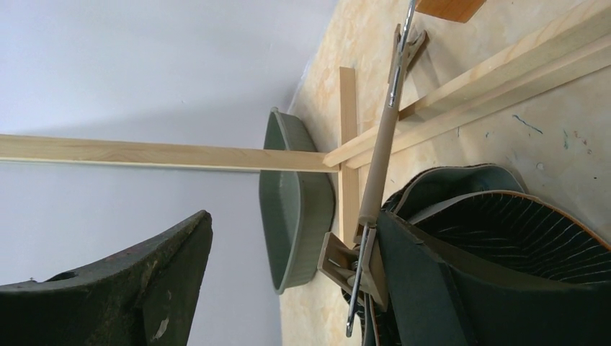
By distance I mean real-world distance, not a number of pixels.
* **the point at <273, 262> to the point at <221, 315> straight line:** 287 mm
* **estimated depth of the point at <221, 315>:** 791 mm
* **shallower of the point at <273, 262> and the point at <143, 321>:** the point at <143, 321>
